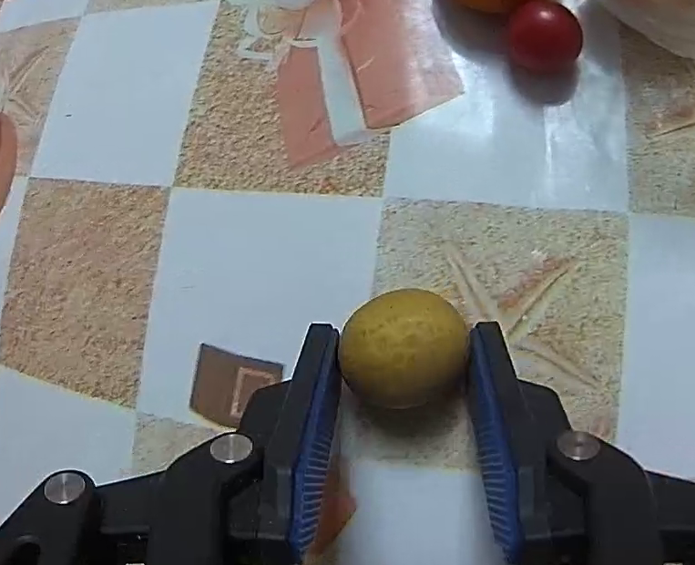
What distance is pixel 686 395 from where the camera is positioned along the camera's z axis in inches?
4.57

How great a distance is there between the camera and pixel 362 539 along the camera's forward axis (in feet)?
0.428

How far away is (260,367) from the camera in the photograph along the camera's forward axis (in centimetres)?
14.3

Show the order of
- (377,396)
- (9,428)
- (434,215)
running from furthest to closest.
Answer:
(9,428) → (434,215) → (377,396)

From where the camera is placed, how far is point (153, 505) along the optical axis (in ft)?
0.258

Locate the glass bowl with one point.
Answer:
(688,6)

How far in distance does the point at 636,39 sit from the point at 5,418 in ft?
0.761

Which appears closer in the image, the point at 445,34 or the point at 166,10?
the point at 445,34

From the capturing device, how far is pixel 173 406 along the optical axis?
5.82 inches

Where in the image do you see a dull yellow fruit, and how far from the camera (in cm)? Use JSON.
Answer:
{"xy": [404, 347], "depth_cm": 11.0}

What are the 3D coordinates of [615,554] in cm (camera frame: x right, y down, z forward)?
(3.2, 3.5, 5.9)

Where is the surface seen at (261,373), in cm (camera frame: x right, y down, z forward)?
(-2.2, 2.4, 14.3)

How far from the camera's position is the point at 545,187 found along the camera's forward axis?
132mm

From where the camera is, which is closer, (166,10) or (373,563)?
(373,563)

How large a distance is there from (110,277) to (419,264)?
0.302 ft

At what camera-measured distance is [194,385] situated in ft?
0.483

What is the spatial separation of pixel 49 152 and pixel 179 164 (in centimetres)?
5.8

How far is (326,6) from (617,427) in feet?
0.469

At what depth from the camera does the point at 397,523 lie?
0.423 ft
